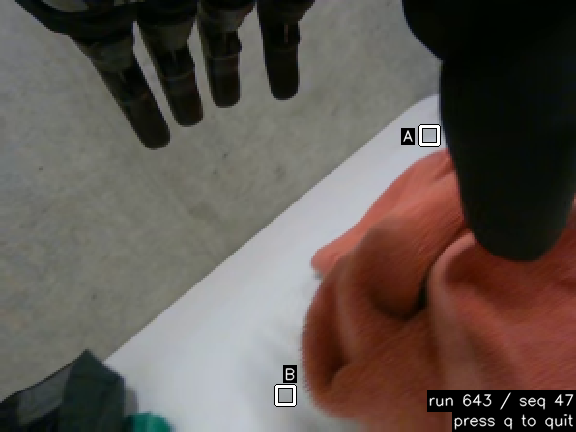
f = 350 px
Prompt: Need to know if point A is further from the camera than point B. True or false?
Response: True.

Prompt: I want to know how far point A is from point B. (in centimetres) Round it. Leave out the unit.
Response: 52

